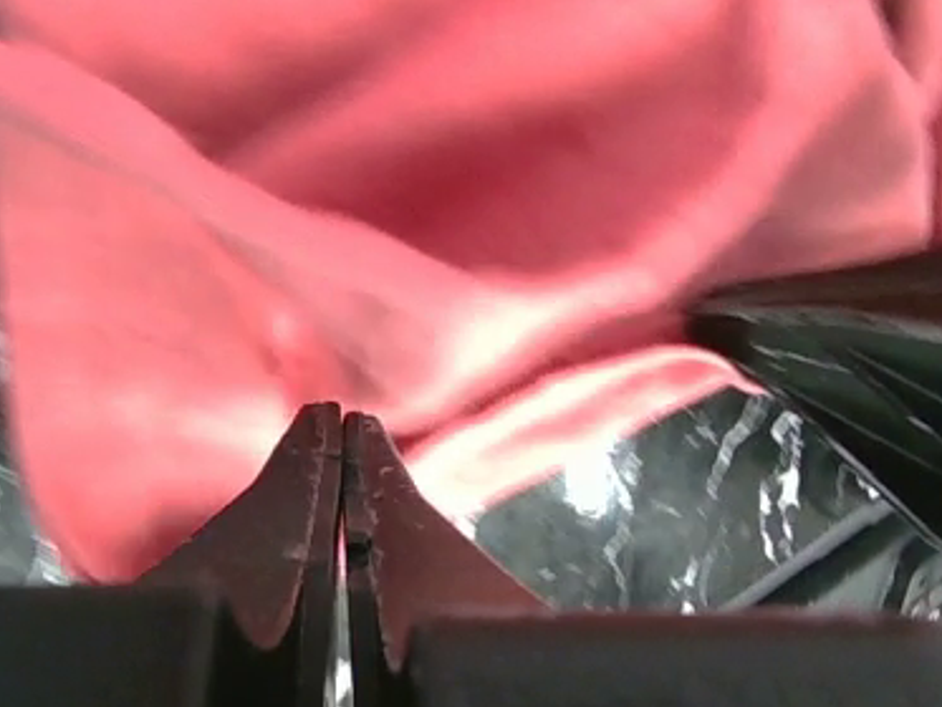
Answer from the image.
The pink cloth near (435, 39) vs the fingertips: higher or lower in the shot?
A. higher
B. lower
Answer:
A
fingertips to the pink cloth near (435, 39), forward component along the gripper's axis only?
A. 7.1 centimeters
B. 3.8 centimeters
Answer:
A
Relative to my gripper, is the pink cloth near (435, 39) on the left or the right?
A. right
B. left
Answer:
A
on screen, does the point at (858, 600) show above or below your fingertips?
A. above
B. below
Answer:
B
